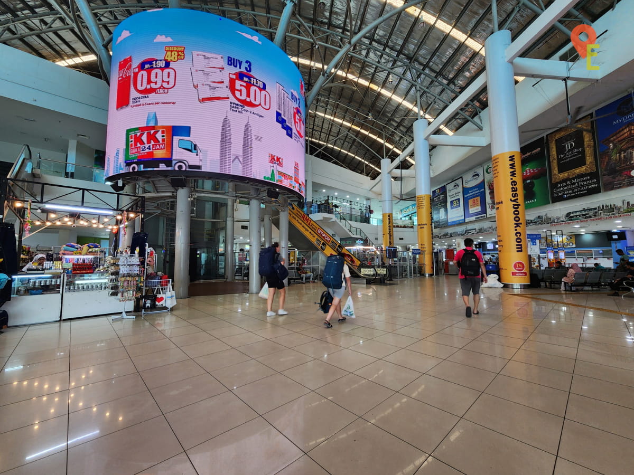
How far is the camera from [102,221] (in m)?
12.7

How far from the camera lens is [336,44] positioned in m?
16.9

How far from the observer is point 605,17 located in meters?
10.3

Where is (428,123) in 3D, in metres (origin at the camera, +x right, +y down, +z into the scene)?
(8.45, -8.61, 19.58)

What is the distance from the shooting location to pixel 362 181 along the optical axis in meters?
27.8

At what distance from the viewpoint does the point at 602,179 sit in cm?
1209

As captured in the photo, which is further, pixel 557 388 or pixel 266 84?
pixel 266 84

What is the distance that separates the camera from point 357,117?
2386 centimetres

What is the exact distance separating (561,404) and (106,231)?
65.8 ft

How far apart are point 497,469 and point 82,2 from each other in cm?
1365

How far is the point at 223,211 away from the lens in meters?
17.9

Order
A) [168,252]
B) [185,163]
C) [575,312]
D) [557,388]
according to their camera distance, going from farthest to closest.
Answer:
[168,252]
[185,163]
[575,312]
[557,388]

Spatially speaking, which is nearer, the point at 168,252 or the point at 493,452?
the point at 493,452

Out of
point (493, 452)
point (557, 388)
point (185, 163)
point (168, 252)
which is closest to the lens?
point (493, 452)

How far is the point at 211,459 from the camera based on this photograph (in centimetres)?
149

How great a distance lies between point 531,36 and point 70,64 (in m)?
22.9

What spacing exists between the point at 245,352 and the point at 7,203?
7.17m

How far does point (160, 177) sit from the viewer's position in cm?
782

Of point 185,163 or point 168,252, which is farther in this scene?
point 168,252

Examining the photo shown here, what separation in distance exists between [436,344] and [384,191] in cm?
2155

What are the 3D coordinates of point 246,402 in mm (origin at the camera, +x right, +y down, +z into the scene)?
(-572, 1354, 2117)

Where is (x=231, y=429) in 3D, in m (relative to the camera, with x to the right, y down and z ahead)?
(-0.59, 1.32, 1.78)

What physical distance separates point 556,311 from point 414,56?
15.6 meters
